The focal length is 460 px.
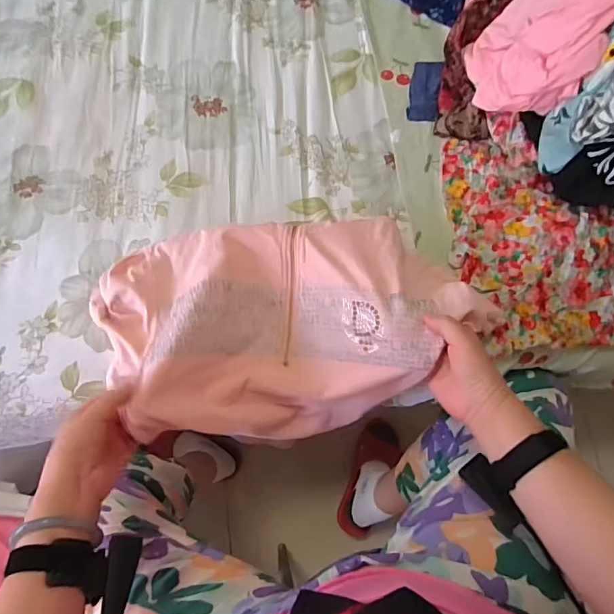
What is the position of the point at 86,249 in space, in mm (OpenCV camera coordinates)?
(-298, -76, 619)

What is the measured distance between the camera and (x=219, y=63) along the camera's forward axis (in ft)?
2.39

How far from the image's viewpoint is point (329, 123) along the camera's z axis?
0.69 m

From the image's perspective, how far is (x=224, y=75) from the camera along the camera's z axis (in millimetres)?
719

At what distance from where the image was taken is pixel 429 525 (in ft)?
1.76

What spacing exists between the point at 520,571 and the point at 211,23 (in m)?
0.86

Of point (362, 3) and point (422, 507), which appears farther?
point (362, 3)

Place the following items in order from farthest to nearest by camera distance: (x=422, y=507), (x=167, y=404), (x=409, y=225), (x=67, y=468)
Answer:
(x=409, y=225), (x=422, y=507), (x=167, y=404), (x=67, y=468)

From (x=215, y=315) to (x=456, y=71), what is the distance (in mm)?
498

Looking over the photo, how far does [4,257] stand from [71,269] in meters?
0.10

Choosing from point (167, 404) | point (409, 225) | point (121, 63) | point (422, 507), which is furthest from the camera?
point (121, 63)

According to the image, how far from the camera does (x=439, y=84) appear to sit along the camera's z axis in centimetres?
70.6

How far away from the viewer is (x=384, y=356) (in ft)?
1.68

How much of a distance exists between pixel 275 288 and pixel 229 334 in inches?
3.17

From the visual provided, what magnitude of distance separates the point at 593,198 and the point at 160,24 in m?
0.68

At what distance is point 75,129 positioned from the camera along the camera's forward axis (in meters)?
0.69

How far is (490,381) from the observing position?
451 millimetres

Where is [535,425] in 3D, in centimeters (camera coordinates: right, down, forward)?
(20.9, 11.0, 42.7)

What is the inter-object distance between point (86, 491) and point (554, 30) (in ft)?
2.34

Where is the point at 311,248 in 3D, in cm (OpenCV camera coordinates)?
(0.4, -6.9, 56.2)

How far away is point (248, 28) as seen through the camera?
2.456ft

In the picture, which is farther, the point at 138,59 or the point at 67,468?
the point at 138,59
